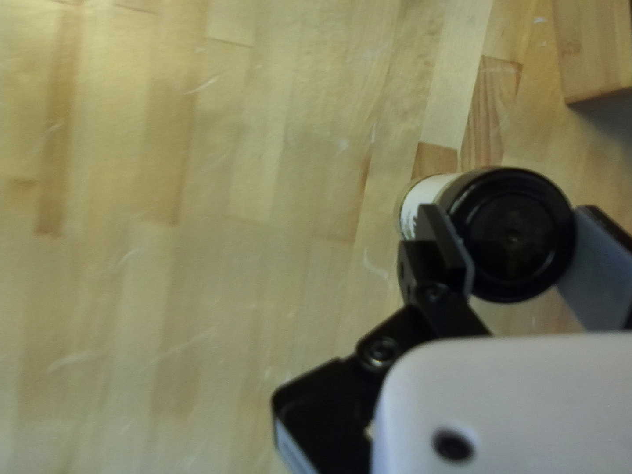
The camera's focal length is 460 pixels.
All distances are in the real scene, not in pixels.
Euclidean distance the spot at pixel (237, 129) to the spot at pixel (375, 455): 244 mm
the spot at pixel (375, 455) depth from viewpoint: 73 mm
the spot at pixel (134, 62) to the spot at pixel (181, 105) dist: 36 mm
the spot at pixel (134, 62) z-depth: 278 mm
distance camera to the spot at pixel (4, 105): 278 mm
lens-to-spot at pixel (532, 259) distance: 159 mm
